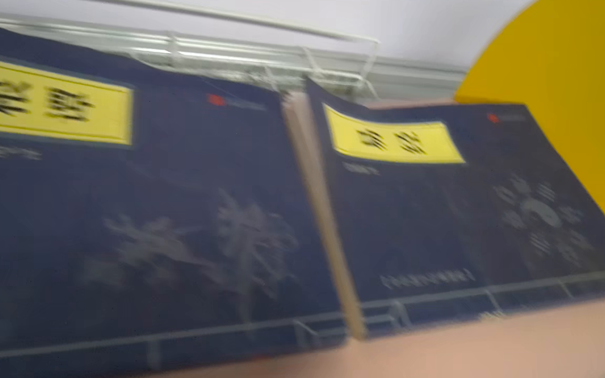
(1) Is it the spot at [387, 25] or the spot at [318, 184] that's farther from the camera? Format: JSON
Solution: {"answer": "spot at [387, 25]"}
(2) Is it the spot at [565, 221] or the spot at [142, 349] that's farther from the camera? Format: JSON
Solution: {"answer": "spot at [565, 221]"}
(3) Is it the spot at [384, 51] or the spot at [582, 183] that's farther from the camera? Format: JSON
Solution: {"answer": "spot at [384, 51]"}
(4) Camera distance of the spot at [385, 215] in millimetres? Format: JSON
Solution: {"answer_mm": 173}
(5) Length of the straight line joining the spot at [565, 221] and the spot at [384, 51] in millimetres? Format: JSON
Solution: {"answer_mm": 251}
(6) Distance between the spot at [318, 184] and the spot at [142, 349] please
Report lengths in millimetres. Format: JSON
Solution: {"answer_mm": 103}
